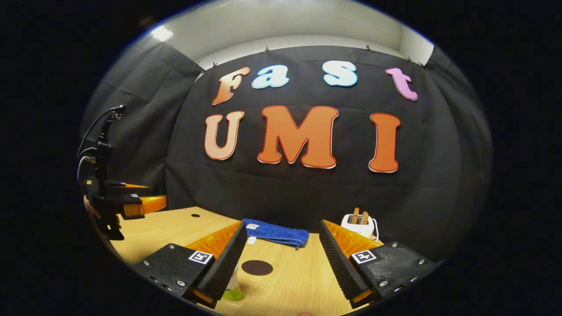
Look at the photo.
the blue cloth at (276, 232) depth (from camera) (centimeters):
51.9
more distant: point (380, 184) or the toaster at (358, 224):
point (380, 184)
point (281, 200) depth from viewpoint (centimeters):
57.7
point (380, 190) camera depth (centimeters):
45.9
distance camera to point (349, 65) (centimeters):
50.3
